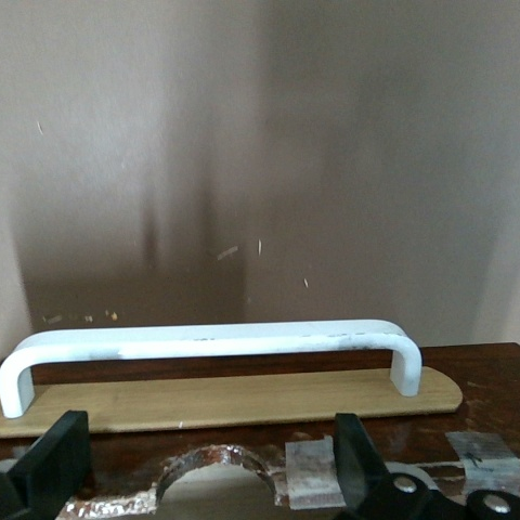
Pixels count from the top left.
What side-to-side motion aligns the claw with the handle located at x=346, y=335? Estimate: 0.054 m to the right.
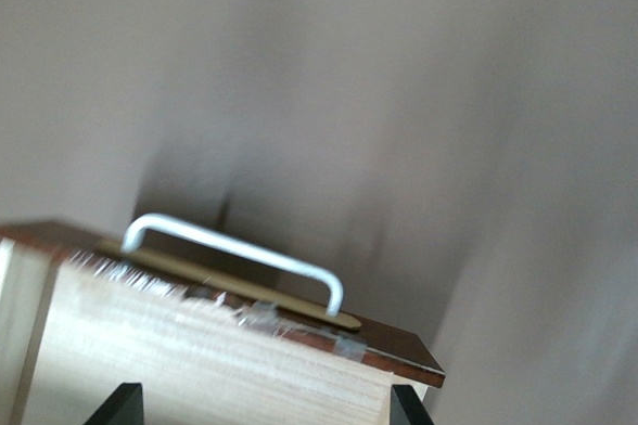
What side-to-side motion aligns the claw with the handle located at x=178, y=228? Estimate: 0.079 m to the left.
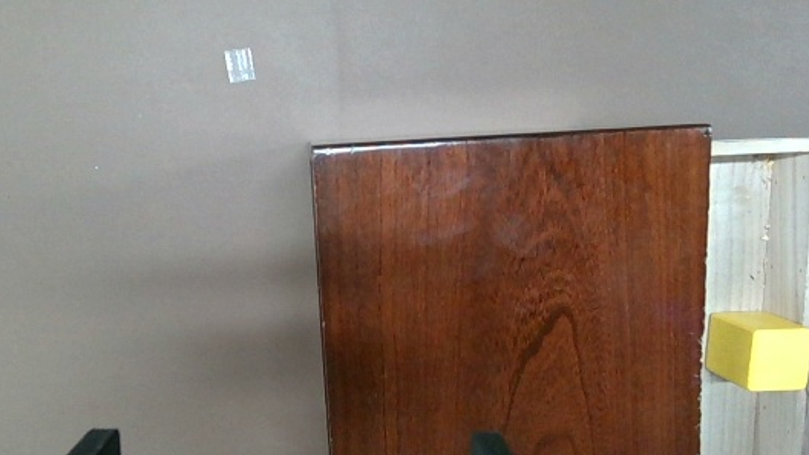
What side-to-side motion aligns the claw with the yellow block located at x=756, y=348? Estimate: 0.330 m to the right.
